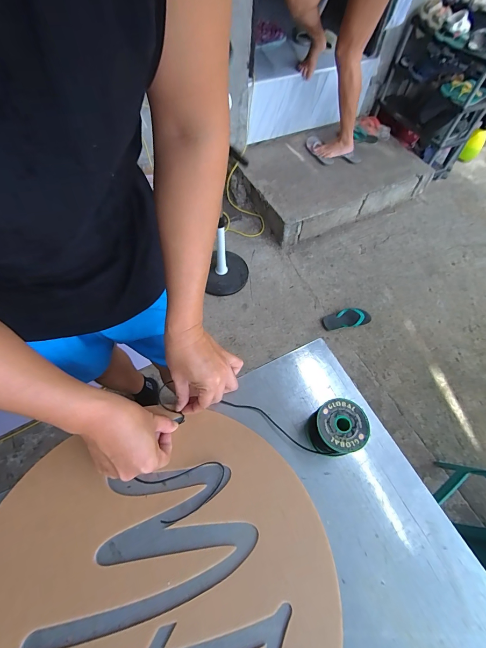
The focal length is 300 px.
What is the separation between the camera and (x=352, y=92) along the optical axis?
1442 mm

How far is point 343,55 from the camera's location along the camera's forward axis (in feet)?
4.380

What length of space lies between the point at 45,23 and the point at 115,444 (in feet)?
1.179

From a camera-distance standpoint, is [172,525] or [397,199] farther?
[397,199]

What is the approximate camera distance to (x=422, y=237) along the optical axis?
1693 millimetres

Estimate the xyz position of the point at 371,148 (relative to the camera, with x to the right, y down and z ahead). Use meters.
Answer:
(0.730, -0.999, 1.716)

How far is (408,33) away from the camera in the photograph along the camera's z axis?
1562mm

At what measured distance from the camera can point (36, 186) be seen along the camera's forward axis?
23.4 cm

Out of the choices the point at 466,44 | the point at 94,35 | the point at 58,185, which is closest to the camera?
the point at 94,35

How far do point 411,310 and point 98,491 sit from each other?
1514mm

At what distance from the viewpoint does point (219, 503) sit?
1.334 ft

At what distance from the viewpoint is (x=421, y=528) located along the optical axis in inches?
16.00

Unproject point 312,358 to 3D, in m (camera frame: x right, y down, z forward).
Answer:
(0.119, 0.060, 0.520)

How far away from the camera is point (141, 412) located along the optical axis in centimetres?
37.5

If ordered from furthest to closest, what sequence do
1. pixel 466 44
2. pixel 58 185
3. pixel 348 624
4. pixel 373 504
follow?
1. pixel 466 44
2. pixel 373 504
3. pixel 348 624
4. pixel 58 185

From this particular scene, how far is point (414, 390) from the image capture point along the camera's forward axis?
128.7 centimetres

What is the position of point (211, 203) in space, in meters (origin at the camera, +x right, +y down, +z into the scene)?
(-0.037, -0.144, 0.359)

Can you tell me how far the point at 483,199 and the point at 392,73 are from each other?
902 mm

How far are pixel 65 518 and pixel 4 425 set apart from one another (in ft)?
3.169

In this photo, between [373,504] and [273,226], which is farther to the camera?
[273,226]

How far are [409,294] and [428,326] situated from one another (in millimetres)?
197

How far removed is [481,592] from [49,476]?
0.579 m

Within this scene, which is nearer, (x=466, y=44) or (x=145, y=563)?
(x=145, y=563)
